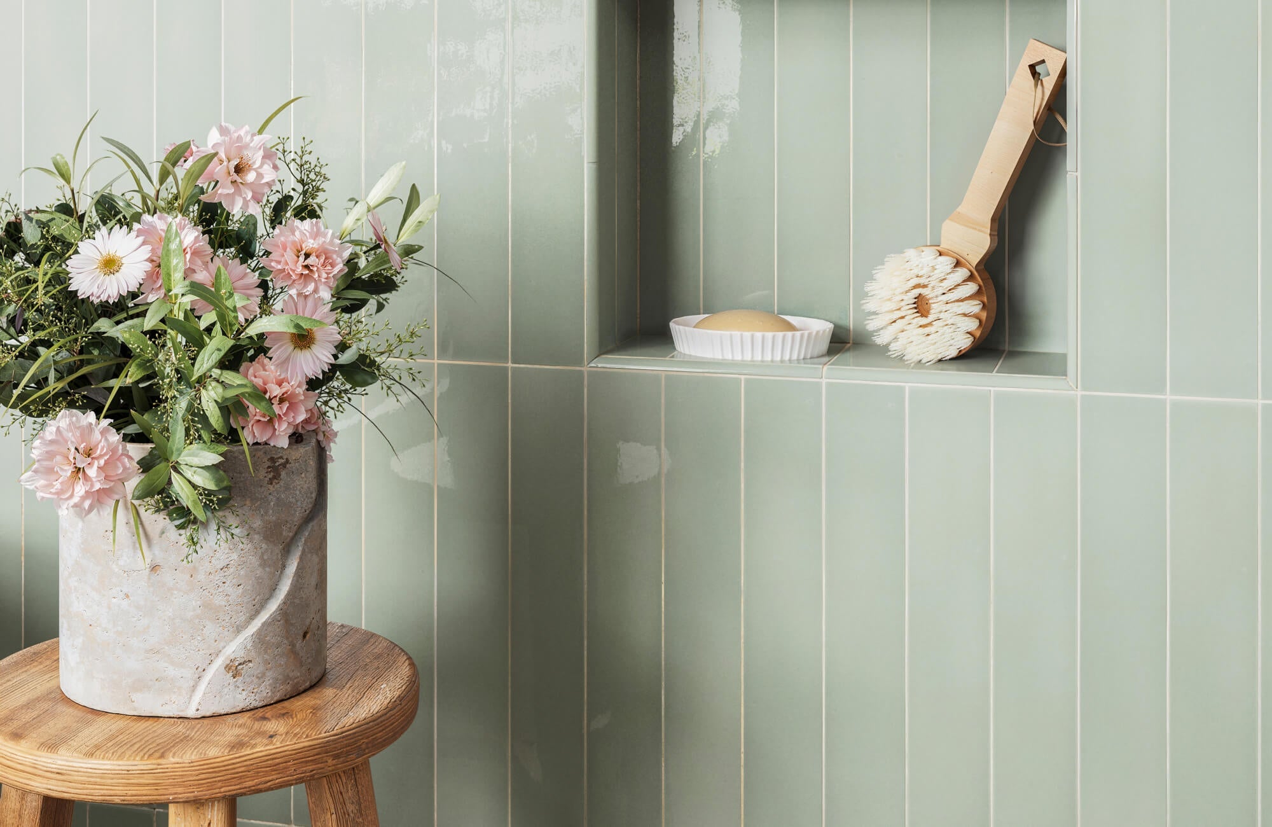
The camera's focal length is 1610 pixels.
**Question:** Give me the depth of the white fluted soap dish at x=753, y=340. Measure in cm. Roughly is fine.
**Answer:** About 126 cm.

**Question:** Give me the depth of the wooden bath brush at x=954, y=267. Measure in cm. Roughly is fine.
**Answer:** About 125 cm.

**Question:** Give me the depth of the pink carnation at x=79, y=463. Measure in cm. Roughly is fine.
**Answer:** About 96 cm.

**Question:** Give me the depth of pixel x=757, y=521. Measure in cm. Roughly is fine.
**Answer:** About 125 cm.

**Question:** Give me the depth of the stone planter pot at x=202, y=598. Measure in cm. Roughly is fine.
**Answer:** About 100 cm.

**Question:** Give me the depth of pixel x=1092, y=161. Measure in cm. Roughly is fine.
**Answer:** About 115 cm.

